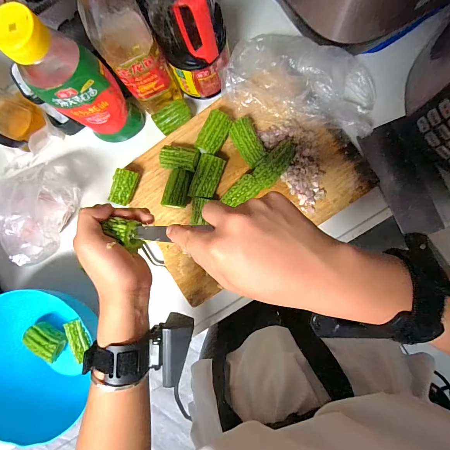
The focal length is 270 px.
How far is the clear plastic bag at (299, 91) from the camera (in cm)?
44.1
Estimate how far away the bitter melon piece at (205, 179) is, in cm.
45.2
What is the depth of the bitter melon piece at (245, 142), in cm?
44.9
